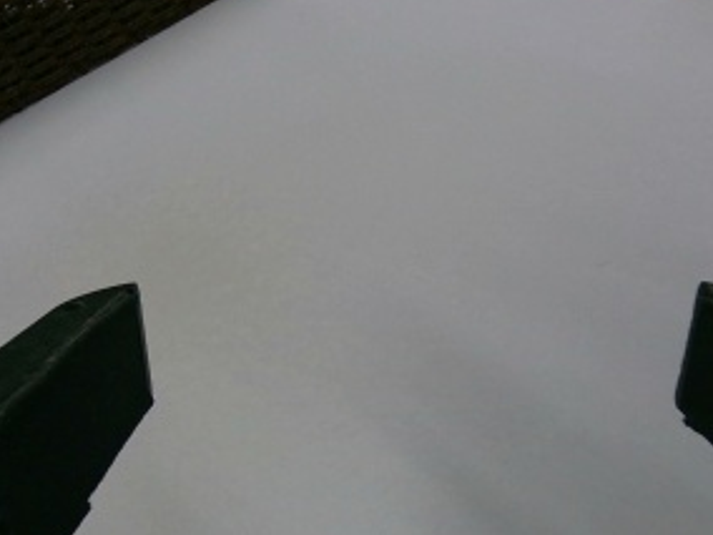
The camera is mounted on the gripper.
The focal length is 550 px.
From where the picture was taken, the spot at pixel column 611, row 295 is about 20.6 cm away.
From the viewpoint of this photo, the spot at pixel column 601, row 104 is 27.9 cm away.
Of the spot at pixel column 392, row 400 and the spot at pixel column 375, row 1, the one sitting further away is the spot at pixel column 375, row 1.
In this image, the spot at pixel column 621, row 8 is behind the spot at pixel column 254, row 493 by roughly 15.0 cm.
